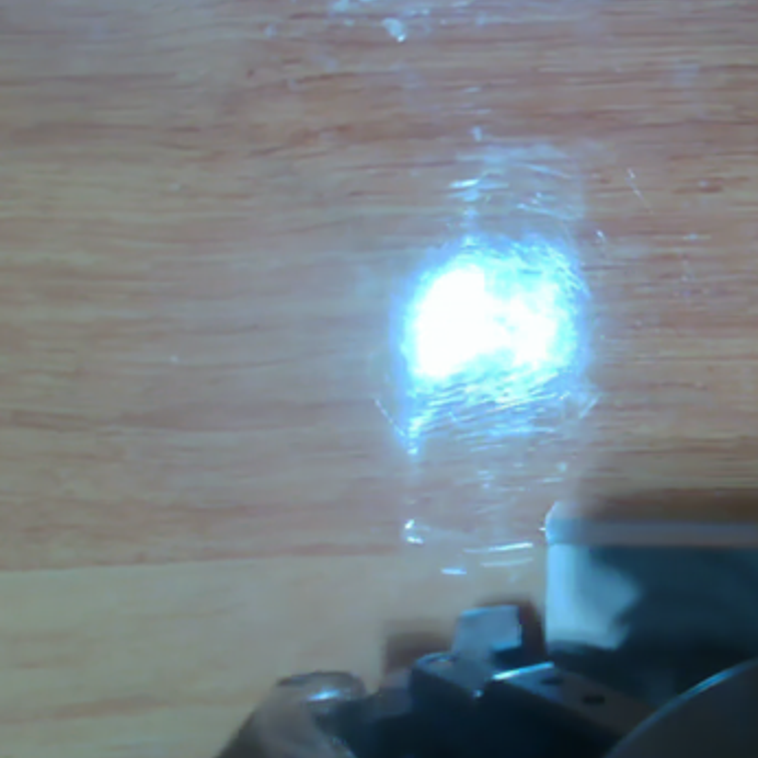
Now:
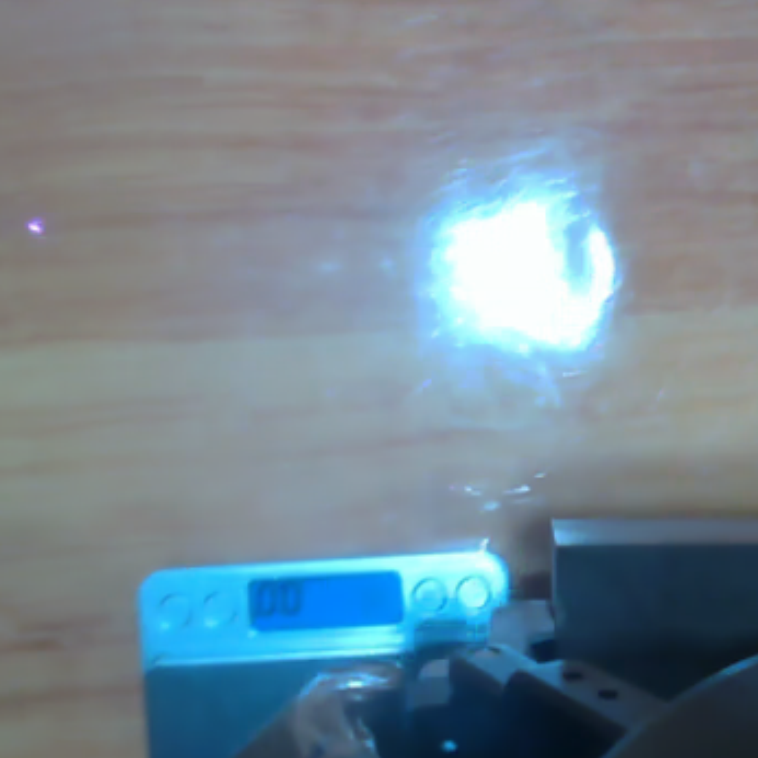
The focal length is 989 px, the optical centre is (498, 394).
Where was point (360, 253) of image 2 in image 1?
[41, 473]
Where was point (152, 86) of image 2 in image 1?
out of view
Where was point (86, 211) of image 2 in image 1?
out of view
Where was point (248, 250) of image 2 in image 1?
out of view
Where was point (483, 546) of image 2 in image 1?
out of view
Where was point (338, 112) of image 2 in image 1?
[20, 300]
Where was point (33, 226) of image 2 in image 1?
out of view
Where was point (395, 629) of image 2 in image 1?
out of view
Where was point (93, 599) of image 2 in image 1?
out of view
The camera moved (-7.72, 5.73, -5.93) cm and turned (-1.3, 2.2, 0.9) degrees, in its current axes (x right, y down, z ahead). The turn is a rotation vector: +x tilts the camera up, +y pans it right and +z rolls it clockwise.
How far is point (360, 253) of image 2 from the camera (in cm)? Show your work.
Same point in image 1: (41, 473)
Lens distortion: small
Corrected for the turn = (41, 473) rotated by (1.3, -2.2, -0.9) degrees = (-4, 459)
Disparity in x = -4 - 360 = -364 px
Pixels from centre = -4 - 498 = -502 px
Depth = (focal length * move right - pixels from centre * move ahead) / disparity = (989 * (-7.72) - (-502) * (-5.93)) / (-364) = (-7635.08 - 2976.86) / (-364) = -10611.94 / (-364) = 29.2 cm
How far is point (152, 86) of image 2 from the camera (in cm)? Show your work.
Same point in image 1: out of view, so can't triangulate
Depth ~ 29.5 cm
